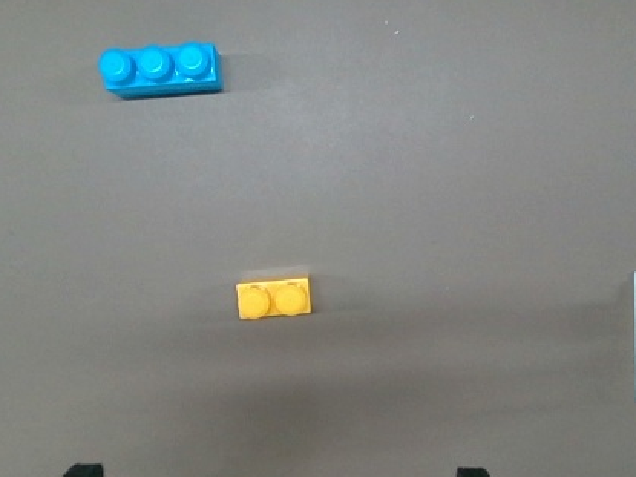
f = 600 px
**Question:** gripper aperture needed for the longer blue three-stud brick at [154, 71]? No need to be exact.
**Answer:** 0.04 m

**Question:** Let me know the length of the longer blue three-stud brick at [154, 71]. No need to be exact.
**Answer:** 0.10 m

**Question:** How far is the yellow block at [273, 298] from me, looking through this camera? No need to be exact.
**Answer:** 0.51 m

